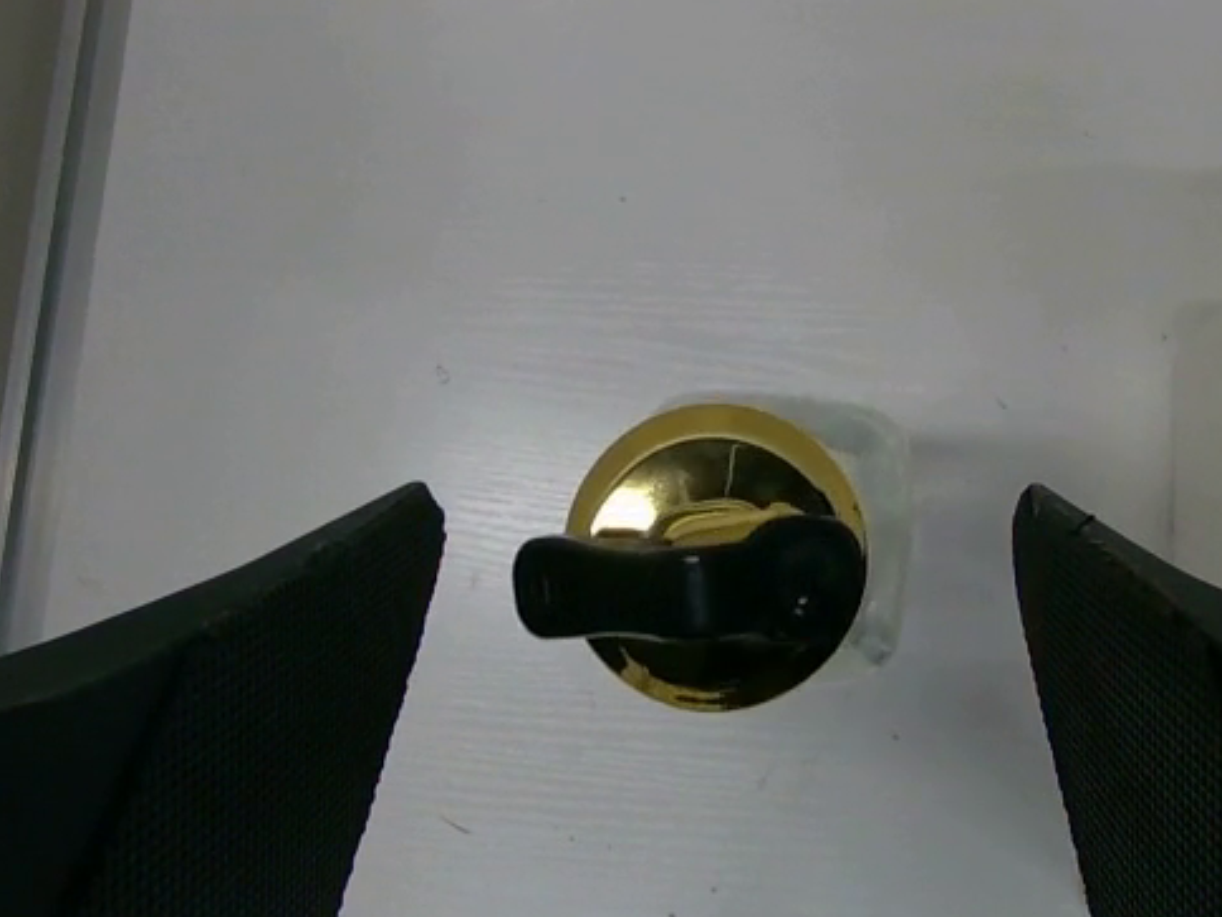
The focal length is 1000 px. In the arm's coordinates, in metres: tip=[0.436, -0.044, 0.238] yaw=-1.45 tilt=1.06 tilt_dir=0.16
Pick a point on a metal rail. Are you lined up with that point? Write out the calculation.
Metal rail: at (54, 228)
Where the gripper would land if lowered straight down: (719, 499)
Offset right in the image ≈ -0.315 m
Offset up in the image ≈ 0.128 m
Image right, in the arm's axes = (cos(yaw), sin(yaw)) = (cos(-1.45), sin(-1.45)) = (0.121, -0.993)
Image up, in the arm's axes = (-sin(yaw), cos(yaw)) = (0.993, 0.121)
Move = offset right × image right + offset up × image up = -0.315 × (0.121, -0.993) + 0.128 × (0.993, 0.121) = (0.089, 0.328) m
Target = tip + move = (0.436, -0.044) + (0.089, 0.328) = (0.525, 0.284) m
Distance to move = √(0.089² + 0.328²) = 0.340 m
Lined up (within 0.02 m)? 0.340 ≥ 0.02, so no
